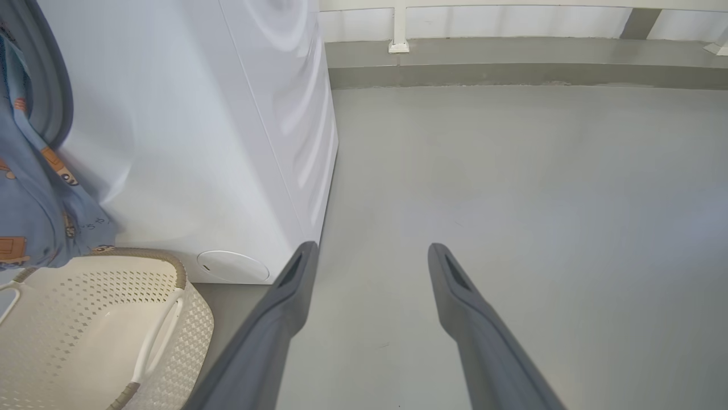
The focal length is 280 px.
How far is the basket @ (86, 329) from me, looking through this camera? 17.6 inches.
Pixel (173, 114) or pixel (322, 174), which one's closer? Pixel (173, 114).
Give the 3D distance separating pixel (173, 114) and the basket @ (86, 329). 19.0 inches.
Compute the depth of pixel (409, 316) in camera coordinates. 16.8 inches.
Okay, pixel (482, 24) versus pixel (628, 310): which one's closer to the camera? Pixel (628, 310).
